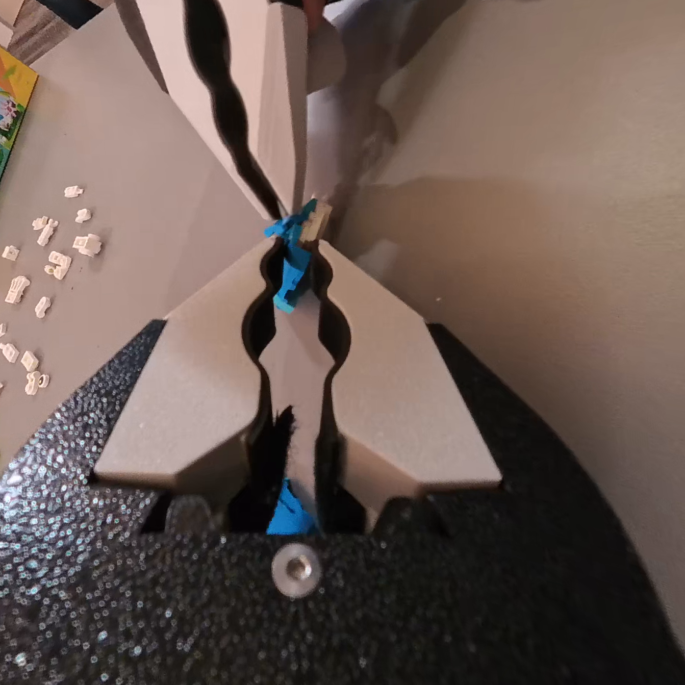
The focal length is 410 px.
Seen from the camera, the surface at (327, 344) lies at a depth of 0.110 meters.
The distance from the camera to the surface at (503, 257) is 0.139 meters.
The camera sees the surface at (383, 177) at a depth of 0.165 meters.
